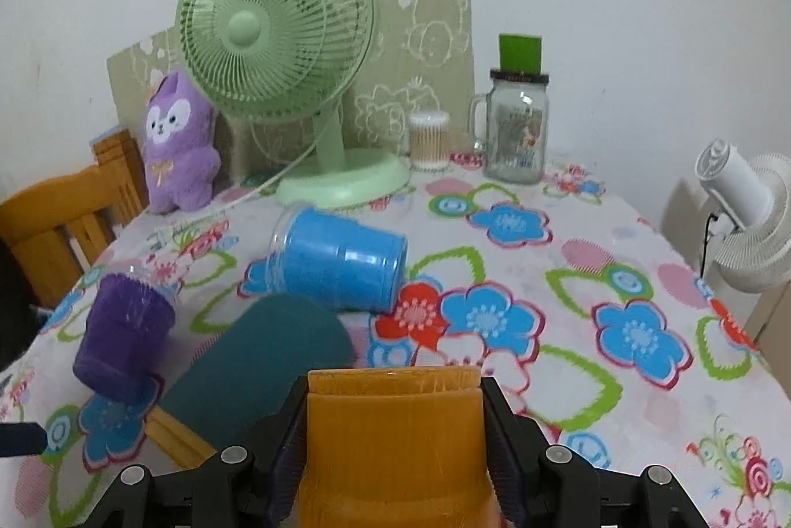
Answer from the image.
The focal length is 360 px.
Edge to edge, how wide is the cotton-swab box?
57 millimeters
What's the z-distance of the cotton-swab box from the camera?
437 millimeters
Find the distance between the purple plush toy at column 178, row 142 and the green desk fan at column 282, row 50.
251 millimeters
